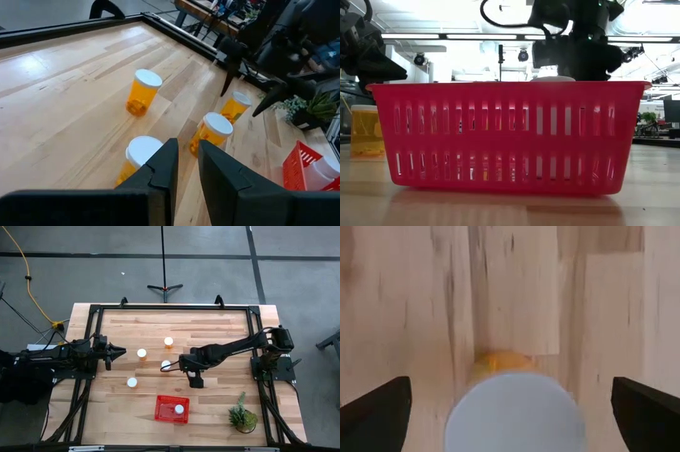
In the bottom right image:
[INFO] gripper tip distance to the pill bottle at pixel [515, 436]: 20 millimetres
